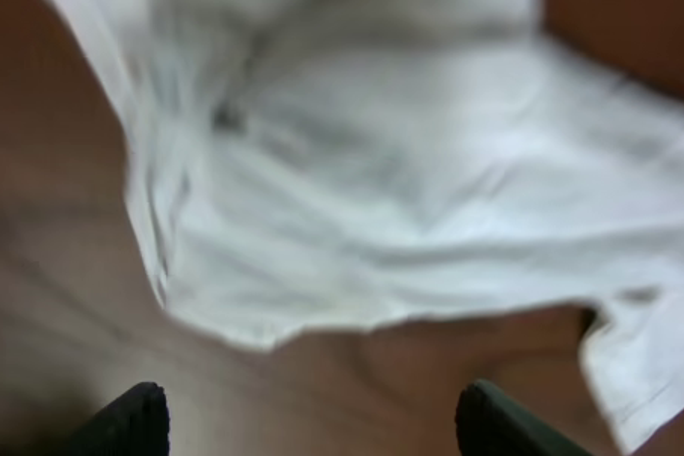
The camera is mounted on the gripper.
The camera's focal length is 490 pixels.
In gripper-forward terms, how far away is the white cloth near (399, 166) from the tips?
0.202 meters
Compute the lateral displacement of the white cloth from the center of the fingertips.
Right: 0.049 meters
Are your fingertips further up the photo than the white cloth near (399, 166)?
No
